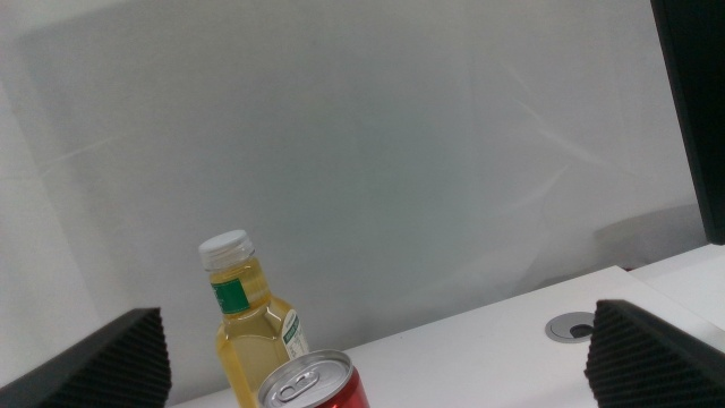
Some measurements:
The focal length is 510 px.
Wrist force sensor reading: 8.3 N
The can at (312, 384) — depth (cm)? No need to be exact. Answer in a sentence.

In this image, the depth of the can at (312, 384) is roughly 27 cm.

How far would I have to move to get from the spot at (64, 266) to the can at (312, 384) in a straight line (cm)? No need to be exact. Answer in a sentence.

The direct distance between the spot at (64, 266) and the can at (312, 384) works out to 43 cm.

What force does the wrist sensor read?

The wrist sensor reads 8.3 N.

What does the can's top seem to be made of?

It seems to be made of metal.

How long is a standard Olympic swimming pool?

A standard Olympic swimming pool is 50 metres long.

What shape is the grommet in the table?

Round, like a disc

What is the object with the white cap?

It is a bottle of yellowish liquid.

